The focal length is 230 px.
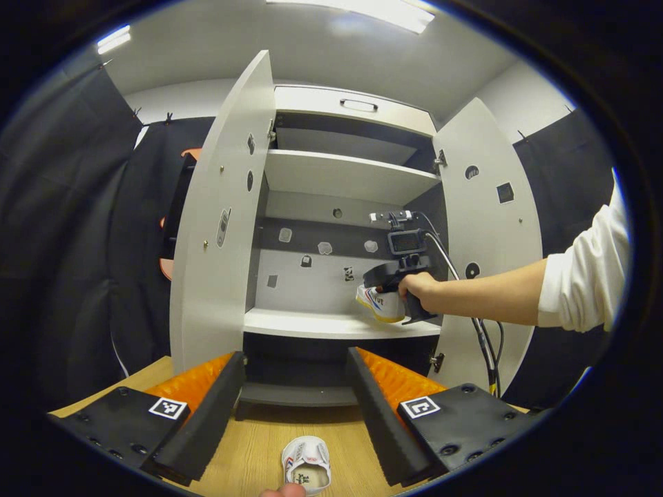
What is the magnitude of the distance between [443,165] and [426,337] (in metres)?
0.517

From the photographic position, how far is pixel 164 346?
27.85 inches

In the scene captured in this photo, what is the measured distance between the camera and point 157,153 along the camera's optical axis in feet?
2.415

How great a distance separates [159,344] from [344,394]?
0.890m

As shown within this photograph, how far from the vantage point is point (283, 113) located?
493 mm

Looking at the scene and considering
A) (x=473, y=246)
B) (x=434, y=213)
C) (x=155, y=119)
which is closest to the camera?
(x=473, y=246)

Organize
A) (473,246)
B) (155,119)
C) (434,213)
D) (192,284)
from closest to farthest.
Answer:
(192,284) → (473,246) → (434,213) → (155,119)

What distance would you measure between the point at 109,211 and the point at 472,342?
130.4 cm

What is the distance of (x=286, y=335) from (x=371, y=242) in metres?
0.437

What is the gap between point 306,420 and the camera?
40.1 cm

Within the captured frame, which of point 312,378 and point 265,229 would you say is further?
point 265,229

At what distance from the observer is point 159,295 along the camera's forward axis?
28.04 inches

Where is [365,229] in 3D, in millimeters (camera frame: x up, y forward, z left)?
(70, 714, -113)

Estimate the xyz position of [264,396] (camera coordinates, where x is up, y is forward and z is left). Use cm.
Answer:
(-36.2, 35.7, 12.8)

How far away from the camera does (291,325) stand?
0.454m

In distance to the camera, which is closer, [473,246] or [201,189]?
[201,189]

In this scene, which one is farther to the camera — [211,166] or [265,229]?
[265,229]

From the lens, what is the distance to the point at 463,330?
0.391 metres

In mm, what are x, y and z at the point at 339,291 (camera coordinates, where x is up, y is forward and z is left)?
(-155, 692, -28)

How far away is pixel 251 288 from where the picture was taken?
585 millimetres

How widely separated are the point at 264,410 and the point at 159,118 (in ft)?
5.308

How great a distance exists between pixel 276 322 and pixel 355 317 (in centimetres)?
25.4

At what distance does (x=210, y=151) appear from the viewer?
182mm
